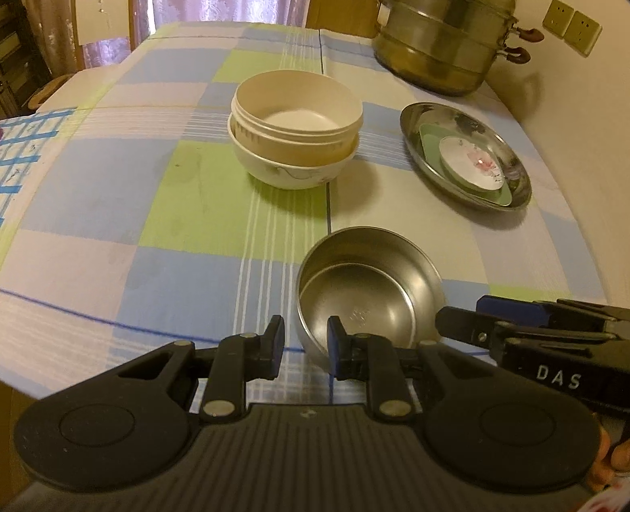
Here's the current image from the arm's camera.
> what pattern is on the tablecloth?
It has a plaid check pattern in blue, green and off-white.
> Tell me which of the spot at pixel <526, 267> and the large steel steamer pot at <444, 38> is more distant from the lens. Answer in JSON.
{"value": "large steel steamer pot at <444, 38>"}
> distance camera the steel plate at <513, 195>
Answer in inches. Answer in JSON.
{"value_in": 13.6}
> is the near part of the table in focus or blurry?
mostly in focus
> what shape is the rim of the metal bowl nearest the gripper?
The rim is round.
